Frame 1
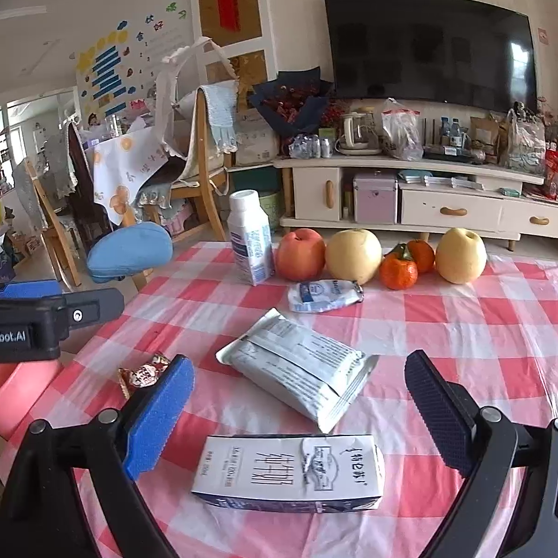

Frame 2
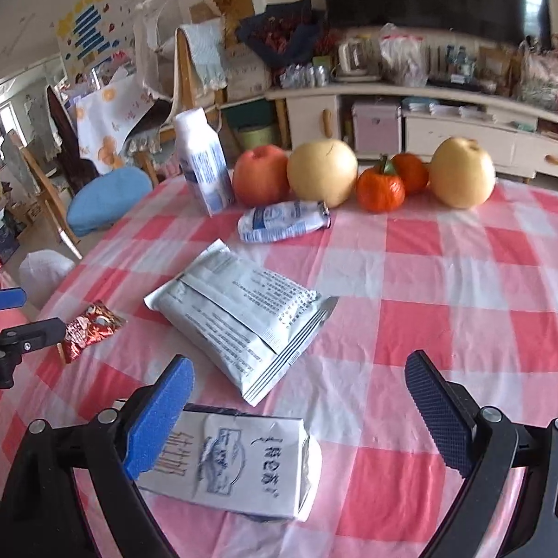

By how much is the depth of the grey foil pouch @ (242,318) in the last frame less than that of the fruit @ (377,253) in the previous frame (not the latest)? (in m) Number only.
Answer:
0.173
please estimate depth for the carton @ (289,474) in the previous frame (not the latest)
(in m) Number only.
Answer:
0.160
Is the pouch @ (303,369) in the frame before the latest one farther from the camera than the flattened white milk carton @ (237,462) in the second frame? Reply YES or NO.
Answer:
YES
